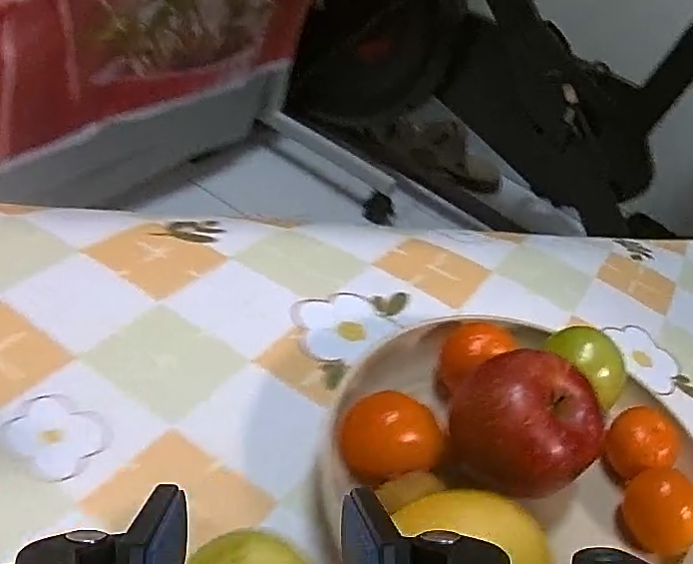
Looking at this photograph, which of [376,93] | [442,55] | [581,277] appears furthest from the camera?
[376,93]

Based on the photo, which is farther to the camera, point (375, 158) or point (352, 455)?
point (375, 158)

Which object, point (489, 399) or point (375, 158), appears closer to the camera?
point (489, 399)

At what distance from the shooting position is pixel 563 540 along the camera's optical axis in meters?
0.303

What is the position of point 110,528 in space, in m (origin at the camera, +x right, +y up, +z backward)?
(-0.087, -0.092, -0.257)

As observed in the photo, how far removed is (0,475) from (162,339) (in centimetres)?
10.4

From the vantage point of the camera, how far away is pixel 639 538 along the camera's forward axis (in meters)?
0.304

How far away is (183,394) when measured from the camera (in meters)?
0.317

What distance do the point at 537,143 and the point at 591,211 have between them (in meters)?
0.149

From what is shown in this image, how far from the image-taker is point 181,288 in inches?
14.50

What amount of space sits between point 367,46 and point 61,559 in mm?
1315

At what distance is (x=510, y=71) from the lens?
1.226 meters

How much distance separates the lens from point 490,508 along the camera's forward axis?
0.244 m

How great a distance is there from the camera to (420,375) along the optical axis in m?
0.345

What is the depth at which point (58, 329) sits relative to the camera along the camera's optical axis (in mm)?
325

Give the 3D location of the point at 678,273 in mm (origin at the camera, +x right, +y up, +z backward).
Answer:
(251, 10, -525)

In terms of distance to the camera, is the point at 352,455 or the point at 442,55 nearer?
the point at 352,455

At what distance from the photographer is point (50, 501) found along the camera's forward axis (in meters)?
0.258

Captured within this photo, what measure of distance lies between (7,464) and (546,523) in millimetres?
228

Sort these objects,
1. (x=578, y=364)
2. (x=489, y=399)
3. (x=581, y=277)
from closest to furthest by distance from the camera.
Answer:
(x=489, y=399), (x=578, y=364), (x=581, y=277)

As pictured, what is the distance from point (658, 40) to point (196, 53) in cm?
85.6

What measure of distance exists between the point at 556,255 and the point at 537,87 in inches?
30.82

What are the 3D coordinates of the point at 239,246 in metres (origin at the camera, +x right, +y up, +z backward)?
(-0.059, 0.020, -0.410)
